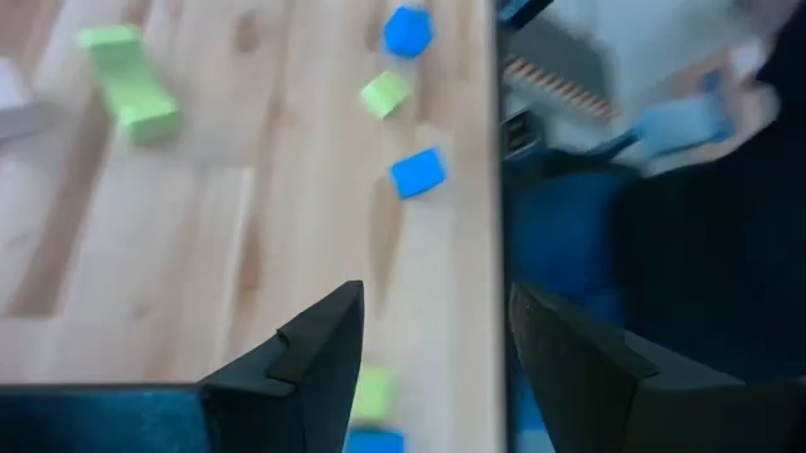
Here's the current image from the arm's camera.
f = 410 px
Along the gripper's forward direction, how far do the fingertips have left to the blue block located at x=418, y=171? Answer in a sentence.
Moving straight along its axis, the tool tip reaches the level of the blue block located at x=418, y=171 after 24 centimeters.
